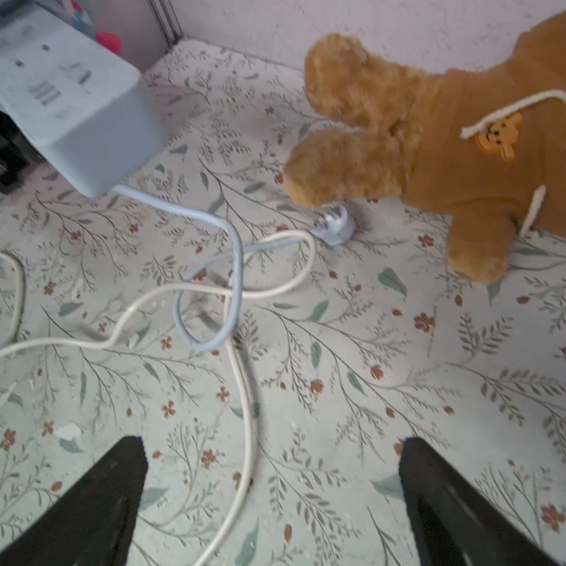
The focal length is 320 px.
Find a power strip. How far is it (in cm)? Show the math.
Location: (76, 99)
Edges: (22, 131), (117, 57)
Size in pixels = sqrt((117 - 22)^2 + (131 - 57)^2) = 120 px
Real size: about 4.3 cm
Depth = focal length * real size / size in pixels = 320 * 4.3 / 120 = 11.5 cm
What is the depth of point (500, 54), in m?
0.347
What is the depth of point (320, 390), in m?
0.282
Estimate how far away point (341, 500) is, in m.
0.244
